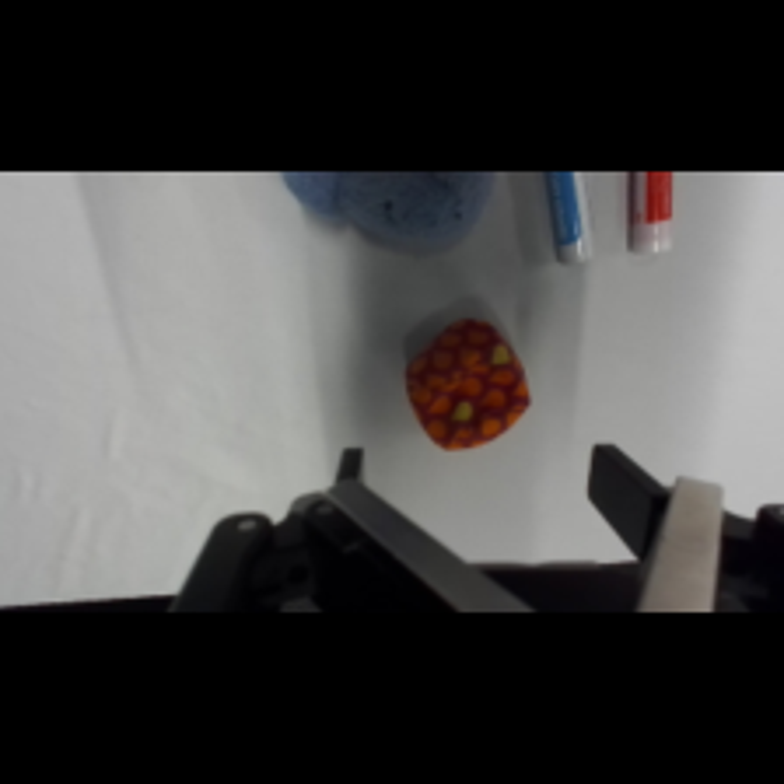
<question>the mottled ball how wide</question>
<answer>roughly 6.0 centimeters</answer>
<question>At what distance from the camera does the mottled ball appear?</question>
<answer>Approximately 21.8 centimeters.</answer>
